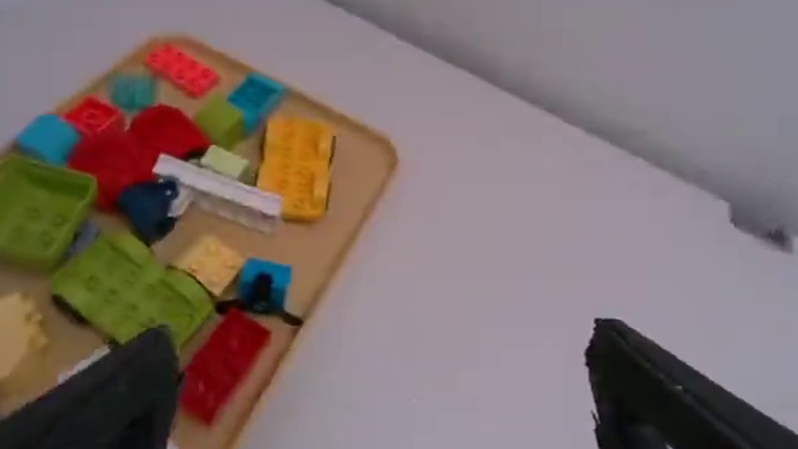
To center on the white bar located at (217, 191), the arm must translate left.
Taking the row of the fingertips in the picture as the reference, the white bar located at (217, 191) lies above it.
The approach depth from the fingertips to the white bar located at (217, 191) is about 26 centimeters.
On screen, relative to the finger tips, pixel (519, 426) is lower.
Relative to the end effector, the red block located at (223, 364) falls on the left.
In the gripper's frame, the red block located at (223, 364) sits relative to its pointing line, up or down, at 18 centimeters down.
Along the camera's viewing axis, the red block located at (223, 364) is 32 centimeters out.
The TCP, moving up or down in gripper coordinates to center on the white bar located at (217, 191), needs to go 11 centimeters down.
